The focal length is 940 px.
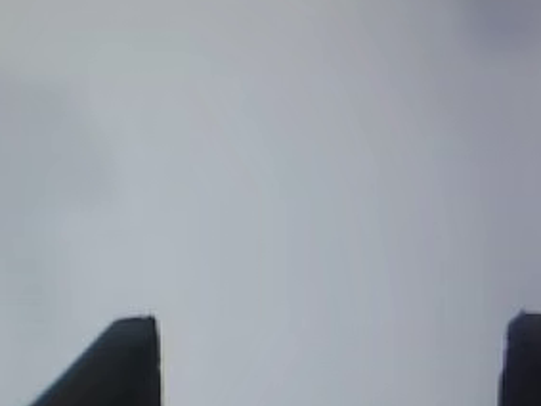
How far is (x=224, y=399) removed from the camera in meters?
0.328

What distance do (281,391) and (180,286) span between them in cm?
5.0

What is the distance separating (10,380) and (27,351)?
1.1 cm

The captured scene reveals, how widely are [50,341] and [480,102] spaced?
169 millimetres

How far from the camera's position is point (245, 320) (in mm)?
326

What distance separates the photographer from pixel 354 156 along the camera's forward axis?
12.60 inches

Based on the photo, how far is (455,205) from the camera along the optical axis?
31.8 cm

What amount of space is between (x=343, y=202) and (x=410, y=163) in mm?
26

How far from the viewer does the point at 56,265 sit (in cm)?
33.1

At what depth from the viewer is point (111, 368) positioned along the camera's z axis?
0.337ft

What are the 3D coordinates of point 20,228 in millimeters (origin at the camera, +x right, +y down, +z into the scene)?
(-86, 9, 331)

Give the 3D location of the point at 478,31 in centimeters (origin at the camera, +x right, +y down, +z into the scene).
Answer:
(7.1, -5.8, 31.5)

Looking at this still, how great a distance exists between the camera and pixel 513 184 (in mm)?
316

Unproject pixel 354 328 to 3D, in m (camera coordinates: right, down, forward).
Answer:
(0.029, 0.042, 0.323)

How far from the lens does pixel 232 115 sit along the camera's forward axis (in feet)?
1.060

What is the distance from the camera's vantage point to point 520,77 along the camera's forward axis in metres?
0.314

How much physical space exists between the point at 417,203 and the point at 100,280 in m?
0.112

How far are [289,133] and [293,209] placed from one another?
0.026 metres
